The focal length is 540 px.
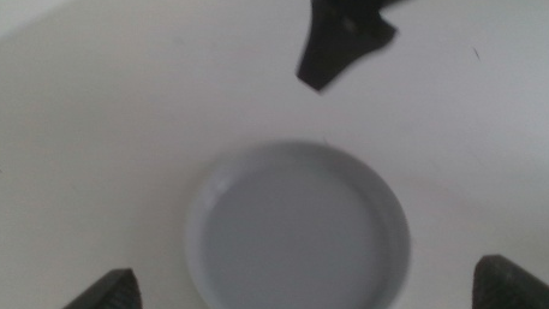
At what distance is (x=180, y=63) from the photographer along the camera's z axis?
2.100 ft

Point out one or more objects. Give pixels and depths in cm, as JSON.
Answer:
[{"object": "bowl", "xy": [306, 273], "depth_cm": 45.7}]

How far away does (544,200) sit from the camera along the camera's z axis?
0.513 meters

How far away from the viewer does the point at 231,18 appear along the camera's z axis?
27.24 inches

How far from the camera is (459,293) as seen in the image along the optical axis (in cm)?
45.8

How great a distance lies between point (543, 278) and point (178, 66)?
1.434 feet

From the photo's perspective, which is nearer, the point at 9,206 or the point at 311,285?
the point at 311,285

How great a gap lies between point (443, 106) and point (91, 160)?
36.8 cm

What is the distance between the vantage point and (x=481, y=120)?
1.864 feet

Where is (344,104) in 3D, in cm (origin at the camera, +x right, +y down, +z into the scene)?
(7.6, -5.5, 58.9)

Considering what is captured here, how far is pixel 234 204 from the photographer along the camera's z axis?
0.495 metres

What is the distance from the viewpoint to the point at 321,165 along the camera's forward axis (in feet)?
1.700

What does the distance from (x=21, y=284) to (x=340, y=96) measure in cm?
35.6

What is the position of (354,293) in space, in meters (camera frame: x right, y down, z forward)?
(0.066, 0.115, 0.443)

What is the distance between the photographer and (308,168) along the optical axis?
1.701ft

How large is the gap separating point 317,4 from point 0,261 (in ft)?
1.146

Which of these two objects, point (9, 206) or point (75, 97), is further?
point (75, 97)

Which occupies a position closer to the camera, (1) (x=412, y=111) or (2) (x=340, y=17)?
(2) (x=340, y=17)
